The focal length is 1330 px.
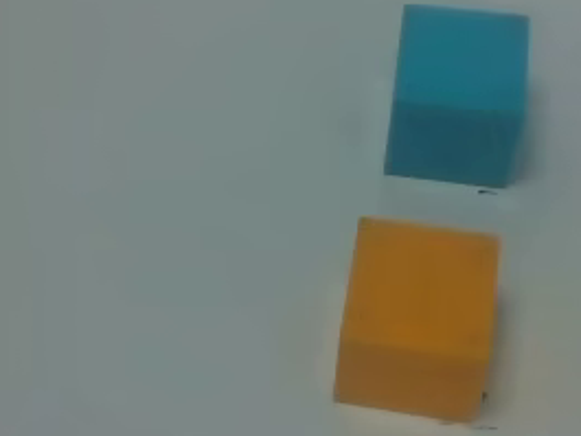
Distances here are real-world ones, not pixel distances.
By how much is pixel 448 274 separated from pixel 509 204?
0.07 m

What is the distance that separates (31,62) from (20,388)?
0.13 m

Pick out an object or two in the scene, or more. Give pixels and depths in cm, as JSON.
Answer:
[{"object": "orange cube", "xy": [417, 314], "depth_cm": 35.1}, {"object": "blue cube", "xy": [459, 90], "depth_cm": 39.4}]

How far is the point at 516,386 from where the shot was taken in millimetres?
384

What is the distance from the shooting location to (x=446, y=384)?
0.36 metres

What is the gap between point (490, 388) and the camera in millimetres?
382

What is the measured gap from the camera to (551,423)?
377mm

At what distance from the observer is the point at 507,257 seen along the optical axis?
412 mm

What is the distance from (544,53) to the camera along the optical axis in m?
0.47

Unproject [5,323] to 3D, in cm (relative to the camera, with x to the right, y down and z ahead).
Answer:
(-8.2, 3.0, 38.5)

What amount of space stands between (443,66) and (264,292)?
86 mm

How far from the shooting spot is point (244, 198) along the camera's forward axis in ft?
1.38

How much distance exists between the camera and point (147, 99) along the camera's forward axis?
44.2 centimetres

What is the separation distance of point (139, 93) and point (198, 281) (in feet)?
0.26

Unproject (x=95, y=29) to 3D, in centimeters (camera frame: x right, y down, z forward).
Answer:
(-6.7, -6.5, 46.0)
